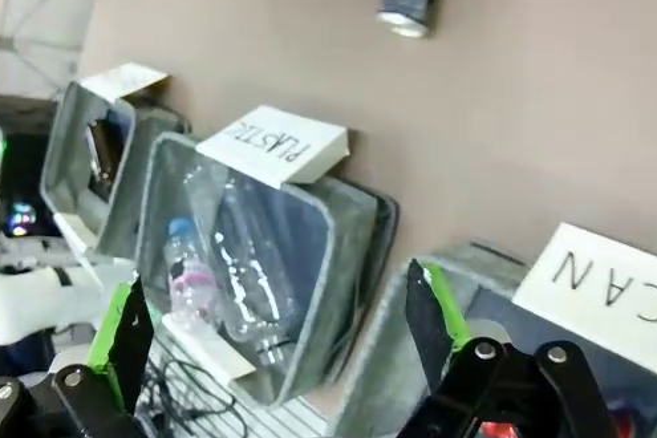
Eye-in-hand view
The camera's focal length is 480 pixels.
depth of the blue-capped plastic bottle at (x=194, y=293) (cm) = 52.7
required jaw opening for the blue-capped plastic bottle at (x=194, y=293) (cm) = 4.8
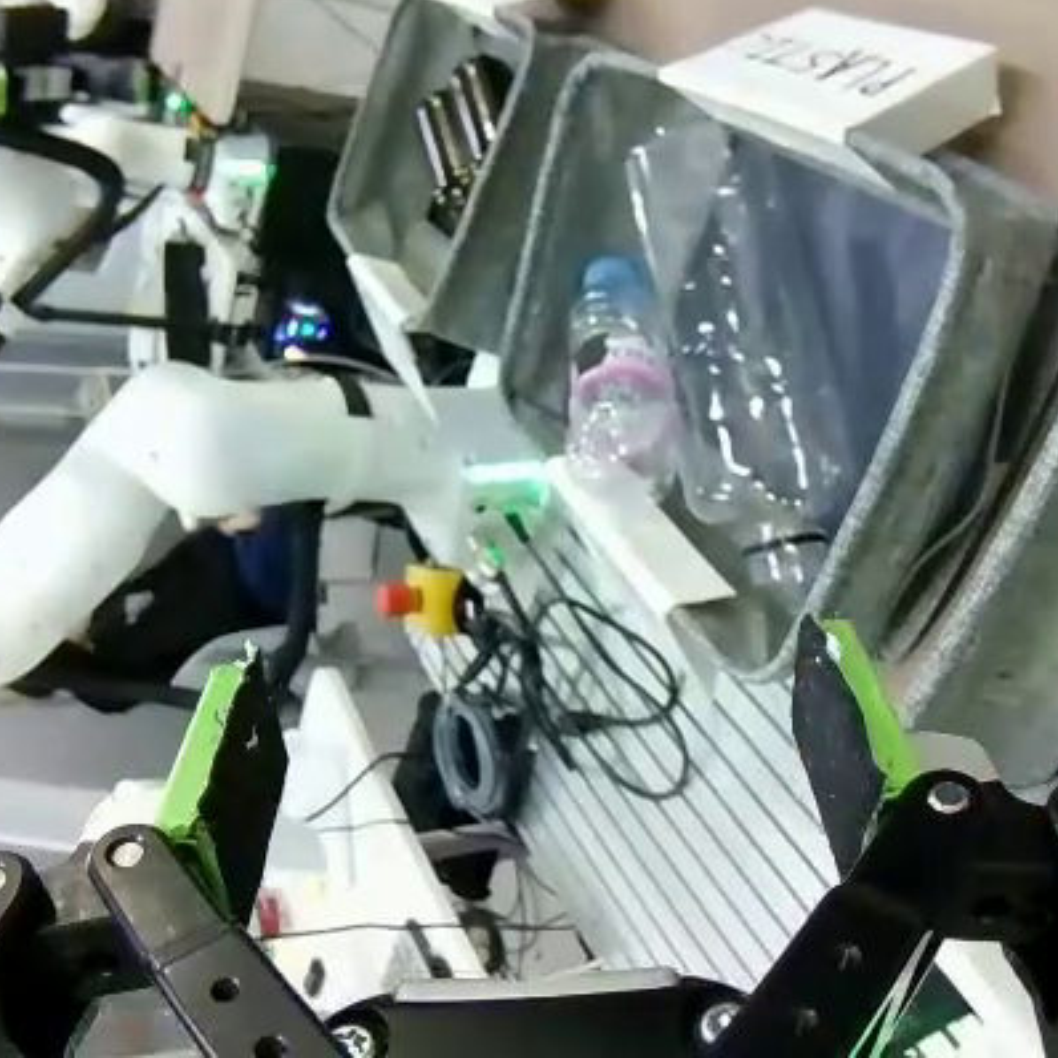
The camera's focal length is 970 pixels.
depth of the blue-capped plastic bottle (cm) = 48.2
